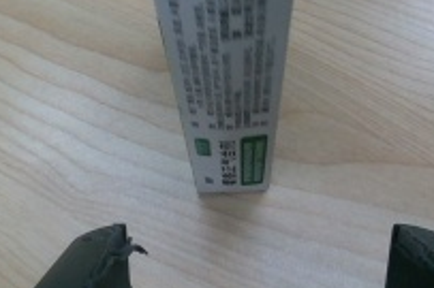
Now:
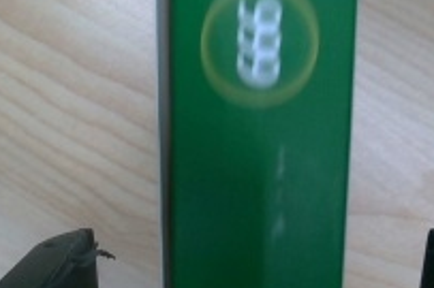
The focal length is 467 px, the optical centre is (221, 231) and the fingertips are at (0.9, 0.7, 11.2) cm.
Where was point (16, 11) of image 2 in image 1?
[1, 0]
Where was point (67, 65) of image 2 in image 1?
[45, 38]
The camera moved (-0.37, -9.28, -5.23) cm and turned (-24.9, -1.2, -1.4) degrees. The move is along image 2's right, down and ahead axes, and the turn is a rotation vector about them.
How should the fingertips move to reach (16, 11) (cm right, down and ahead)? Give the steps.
Match in image 1: (1, 0)
Lens distortion: small
Corrected for the turn = (1, 0) rotated by (24.9, 1.2, 1.4) degrees = (-67, -353)
Disparity in y = -353 − 11 = -364 px
Pixels from centre = -353 − 231 = -584 px
Depth = (focal length × move down − pixels from centre × move ahead) / disparity = (467 × (-9.28) − (-584) × (-5.23)) / (-364) = (-4333.76 − 3054.32) / (-364) = -7388.08 / (-364) = 20.3 cm
Right of the camera ≈ -9.0 cm
Down from the camera ≈ -9.7 cm
From the fingertips = (right, down, depth) − fingertips = (-9.0, -9.7, 20.3) − (0.9, 0.7, 11.2) = (-9.9, -10.4, 9.1) cm
Between the fingers? no
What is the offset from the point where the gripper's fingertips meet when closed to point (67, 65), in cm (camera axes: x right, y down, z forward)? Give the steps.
Match in image 1: (45, 38)
Lens distortion: small
Corrected for the turn = (45, 38) rotated by (24.9, 1.2, 1.4) degrees = (4, -279)
Disparity in y = -279 − 65 = -344 px
Pixels from centre = -279 − 231 = -510 px
Depth = (focal length × move down − pixels from centre × move ahead) / disparity = (467 × (-9.28) − (-510) × (-5.23)) / (-344) = (-4333.76 − 2667.3) / (-344) = -7001.06 / (-344) = 20.4 cm
Right of the camera = (x − centre x) × depth / focal length = (67 − 221) × 20.4 / 467 = -6.7 cm
Down from the camera = (y − centre y) × depth / focal length = (65 − 231) × 20.4 / 467 = -7.3 cm
From the fingertips = (right, down, depth) − fingertips = (-6.7, -7.3, 20.4) − (0.9, 0.7, 11.2) = (-7.6, -8.0, 9.2) cm
Between the fingers? no
